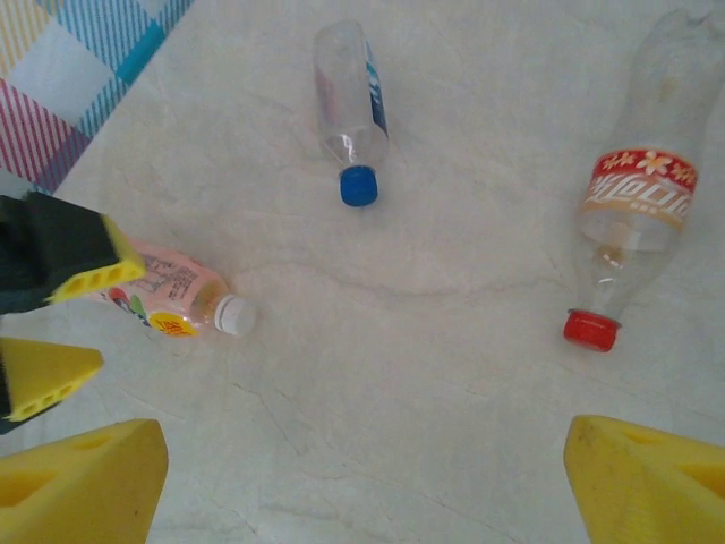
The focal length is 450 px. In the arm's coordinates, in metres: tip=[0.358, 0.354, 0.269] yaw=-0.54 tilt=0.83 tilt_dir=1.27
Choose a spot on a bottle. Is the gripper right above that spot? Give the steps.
Bottle: at (642, 184)
Spot straight below the gripper: (450, 434)
Error right in the image ≈ 0.133 m
Error up in the image ≈ 0.146 m
Image right, in the arm's axes = (cos(yaw), sin(yaw)) = (cos(-0.54), sin(-0.54)) = (0.858, -0.514)
Image up, in the arm's axes = (-sin(yaw), cos(yaw)) = (0.514, 0.858)
Move = error right · image right + error up · image up = 0.133 · (0.858, -0.514) + 0.146 · (0.514, 0.858) = (0.189, 0.057) m
New position = tip + move = (0.358, 0.354) + (0.189, 0.057) = (0.547, 0.411) m
Length of the move = √(0.189² + 0.057²) = 0.197 m
Lined up (within 0.02 m)? 0.197 ≥ 0.02, so no
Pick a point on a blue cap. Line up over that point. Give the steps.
Blue cap: at (358, 184)
Spot straight below the gripper: (450, 434)
Error right in the image ≈ -0.057 m
Error up in the image ≈ 0.190 m
Image right, in the arm's axes = (cos(yaw), sin(yaw)) = (cos(-0.54), sin(-0.54)) = (0.858, -0.514)
Image up, in the arm's axes = (-sin(yaw), cos(yaw)) = (0.514, 0.858)
Move = error right · image right + error up · image up = -0.057 · (0.858, -0.514) + 0.190 · (0.514, 0.858) = (0.049, 0.192) m
New position = tip + move = (0.358, 0.354) + (0.049, 0.192) = (0.407, 0.546) m
Length of the move = √(0.049² + 0.192²) = 0.198 m
Lined up already (within 0.02 m)? 0.198 ≥ 0.02, so no
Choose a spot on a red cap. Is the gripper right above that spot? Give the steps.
Red cap: at (593, 331)
Spot straight below the gripper: (450, 434)
Error right in the image ≈ 0.095 m
Error up in the image ≈ 0.060 m
Image right, in the arm's axes = (cos(yaw), sin(yaw)) = (cos(-0.54), sin(-0.54)) = (0.858, -0.514)
Image up, in the arm's axes = (-sin(yaw), cos(yaw)) = (0.514, 0.858)
Move = error right · image right + error up · image up = 0.095 · (0.858, -0.514) + 0.060 · (0.514, 0.858) = (0.112, 0.003) m
New position = tip + move = (0.358, 0.354) + (0.112, 0.003) = (0.470, 0.357) m
Length of the move = √(0.112² + 0.003²) = 0.112 m
Lined up (within 0.02 m)? 0.112 ≥ 0.02, so no
